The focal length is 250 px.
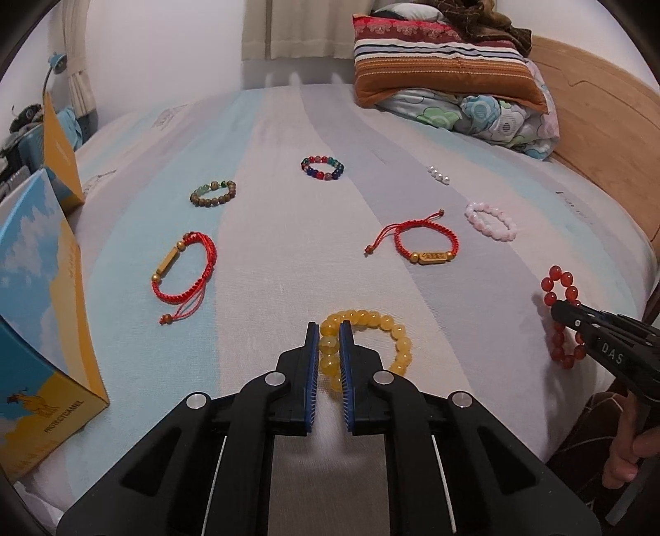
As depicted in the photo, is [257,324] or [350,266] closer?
[257,324]

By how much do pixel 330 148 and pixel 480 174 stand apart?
27.9cm

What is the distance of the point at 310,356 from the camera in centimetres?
9.5

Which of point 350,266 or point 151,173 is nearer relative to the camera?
point 350,266

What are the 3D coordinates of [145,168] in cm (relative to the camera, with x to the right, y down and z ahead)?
(-36.1, -20.4, 37.5)

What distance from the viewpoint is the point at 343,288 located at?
0.184m

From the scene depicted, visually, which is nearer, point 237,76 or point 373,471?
point 373,471

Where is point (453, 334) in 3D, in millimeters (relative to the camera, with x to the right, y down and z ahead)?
(89, 45, 162)

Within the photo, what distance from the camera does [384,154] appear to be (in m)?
0.395

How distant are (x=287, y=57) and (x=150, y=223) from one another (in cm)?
99.6

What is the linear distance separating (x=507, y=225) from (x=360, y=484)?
31.8cm

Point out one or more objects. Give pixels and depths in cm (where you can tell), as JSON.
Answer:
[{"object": "red bracelet", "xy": [557, 276]}, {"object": "striped bedsheet", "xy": [289, 256], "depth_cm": 20.5}, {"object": "wooden bead bracelet", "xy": [213, 193]}, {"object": "blue-yellow box", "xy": [41, 308]}, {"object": "yellow bead bracelet", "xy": [392, 330]}]

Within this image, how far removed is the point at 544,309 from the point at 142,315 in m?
0.351

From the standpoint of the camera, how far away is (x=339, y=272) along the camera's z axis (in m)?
0.195

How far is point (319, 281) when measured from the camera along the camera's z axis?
0.188 meters

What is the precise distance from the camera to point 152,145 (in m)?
0.498

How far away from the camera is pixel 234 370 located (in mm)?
138

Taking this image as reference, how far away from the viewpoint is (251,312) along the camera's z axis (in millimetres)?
166
